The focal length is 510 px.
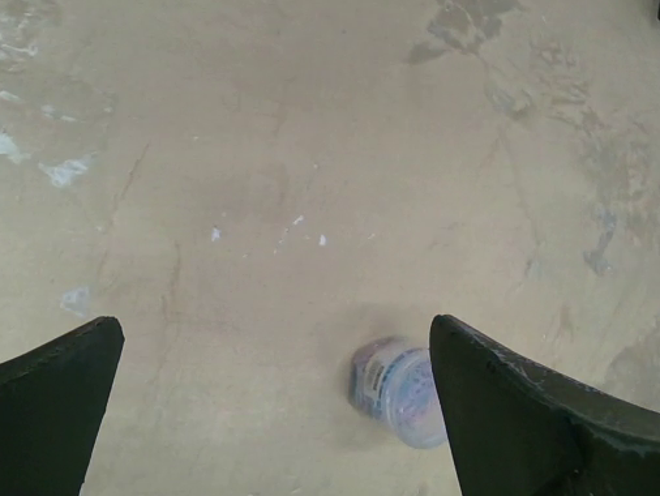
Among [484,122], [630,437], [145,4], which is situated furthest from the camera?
[484,122]

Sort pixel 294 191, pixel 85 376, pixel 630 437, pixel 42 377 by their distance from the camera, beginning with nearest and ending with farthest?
1. pixel 630 437
2. pixel 42 377
3. pixel 85 376
4. pixel 294 191

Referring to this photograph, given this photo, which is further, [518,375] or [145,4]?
[145,4]

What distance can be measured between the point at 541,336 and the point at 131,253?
0.334 m

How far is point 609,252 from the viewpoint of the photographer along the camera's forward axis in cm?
46.6

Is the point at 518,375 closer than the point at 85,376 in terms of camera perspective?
Yes

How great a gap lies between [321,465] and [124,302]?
173 mm

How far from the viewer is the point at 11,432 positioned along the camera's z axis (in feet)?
0.289

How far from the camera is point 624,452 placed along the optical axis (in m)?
0.065

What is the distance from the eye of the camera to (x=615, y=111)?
45.7cm

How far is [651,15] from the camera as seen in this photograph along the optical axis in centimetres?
47.1

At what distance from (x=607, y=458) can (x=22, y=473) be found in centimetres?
9.8

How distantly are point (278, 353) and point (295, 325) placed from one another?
0.81 inches

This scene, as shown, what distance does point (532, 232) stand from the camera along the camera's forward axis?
420 millimetres

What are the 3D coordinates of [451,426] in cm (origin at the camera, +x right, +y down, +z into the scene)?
(3.1, 4.5, 13.1)

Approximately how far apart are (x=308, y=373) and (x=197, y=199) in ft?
0.442

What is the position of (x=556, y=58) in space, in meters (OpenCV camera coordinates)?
(0.184, -0.155, 0.420)

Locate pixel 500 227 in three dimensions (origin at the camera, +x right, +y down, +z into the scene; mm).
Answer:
(132, -16, 404)

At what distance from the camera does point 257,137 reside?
1.012 ft

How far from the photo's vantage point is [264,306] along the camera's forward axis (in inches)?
12.50

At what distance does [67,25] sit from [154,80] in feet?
0.167

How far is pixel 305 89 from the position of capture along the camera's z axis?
321 millimetres

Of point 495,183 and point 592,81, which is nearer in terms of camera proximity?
point 495,183
